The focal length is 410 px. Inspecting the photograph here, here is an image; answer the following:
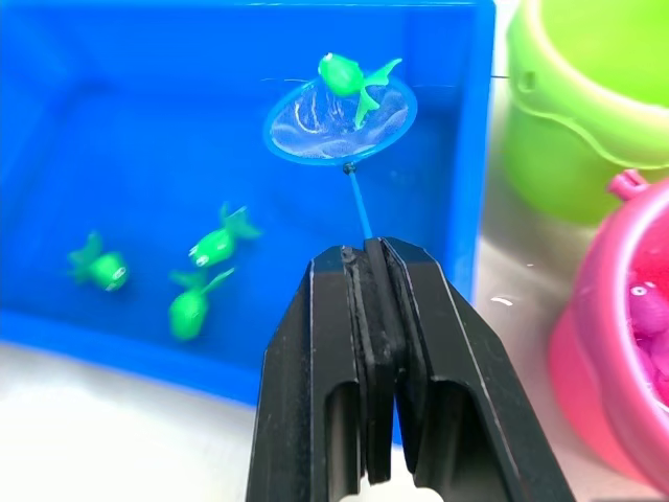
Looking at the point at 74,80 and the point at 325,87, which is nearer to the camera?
the point at 325,87

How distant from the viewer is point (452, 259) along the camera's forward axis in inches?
5.95

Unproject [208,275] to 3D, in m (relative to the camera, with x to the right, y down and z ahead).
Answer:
(-0.069, 0.015, 0.227)

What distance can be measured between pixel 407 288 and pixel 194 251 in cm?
17.5

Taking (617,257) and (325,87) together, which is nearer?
(617,257)

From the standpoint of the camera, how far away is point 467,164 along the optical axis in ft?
0.566

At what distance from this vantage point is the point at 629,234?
12.8cm

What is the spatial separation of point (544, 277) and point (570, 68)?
4.18 inches

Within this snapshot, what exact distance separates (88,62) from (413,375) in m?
0.334

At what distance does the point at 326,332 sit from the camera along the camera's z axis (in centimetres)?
6.2

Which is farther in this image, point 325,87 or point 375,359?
point 325,87

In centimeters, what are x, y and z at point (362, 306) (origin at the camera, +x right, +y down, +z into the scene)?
(0.5, 1.0, 6.9)

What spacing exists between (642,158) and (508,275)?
86 mm

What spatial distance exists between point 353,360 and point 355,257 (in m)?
0.028

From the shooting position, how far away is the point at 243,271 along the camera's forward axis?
0.225m

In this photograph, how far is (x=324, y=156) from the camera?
7.76 inches

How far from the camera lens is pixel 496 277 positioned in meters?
0.221

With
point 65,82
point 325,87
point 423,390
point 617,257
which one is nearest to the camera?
point 423,390

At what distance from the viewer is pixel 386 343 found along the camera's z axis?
0.064m

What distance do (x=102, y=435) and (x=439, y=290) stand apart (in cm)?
22.7

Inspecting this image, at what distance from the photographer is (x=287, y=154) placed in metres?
0.204

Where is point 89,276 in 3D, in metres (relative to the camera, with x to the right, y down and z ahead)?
(-0.142, 0.017, 0.236)

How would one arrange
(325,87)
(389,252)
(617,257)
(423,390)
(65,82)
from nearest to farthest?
(423,390), (389,252), (617,257), (325,87), (65,82)
